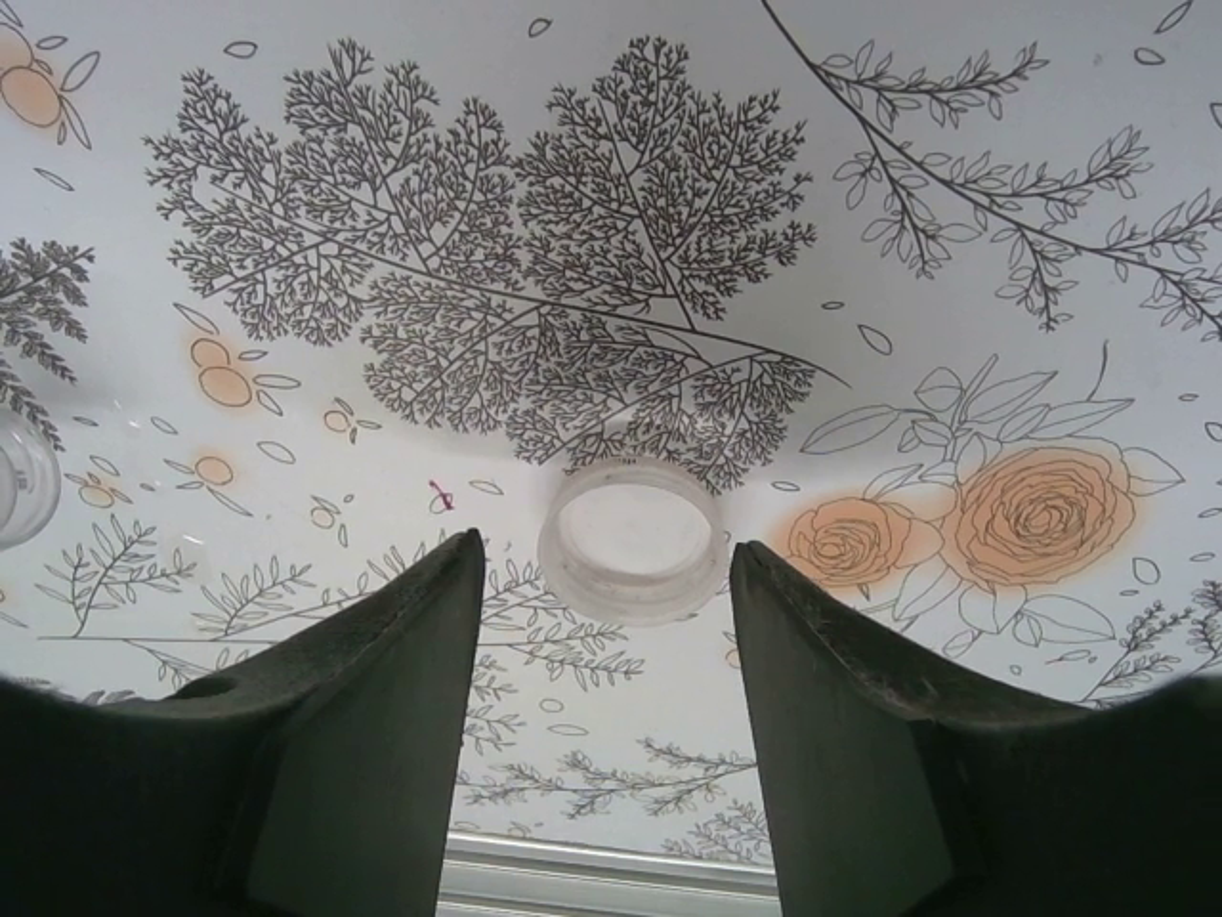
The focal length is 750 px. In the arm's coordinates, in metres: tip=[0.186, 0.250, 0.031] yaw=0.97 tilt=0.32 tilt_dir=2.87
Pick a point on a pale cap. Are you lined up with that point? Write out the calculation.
Pale cap: at (632, 537)
Where the gripper would land: (617, 489)
Gap right in the picture ≈ 0.005 m
Gap up in the picture ≈ -0.014 m
Picture right, in the arm's axes = (cos(yaw), sin(yaw)) = (cos(0.97), sin(0.97)) = (0.565, 0.825)
Picture up, in the arm's axes = (-sin(yaw), cos(yaw)) = (-0.825, 0.565)
Move = gap right × picture right + gap up × picture up = 0.005 × (0.565, 0.825) + (-0.014) × (-0.825, 0.565) = (0.014, -0.004) m
New position = tip + move = (0.186, 0.250) + (0.014, -0.004) = (0.200, 0.246) m
Distance to move = √(0.014² + (-0.004)²) = 0.015 m
Lined up (within 0.02 m)? 0.015 < 0.02, so yes
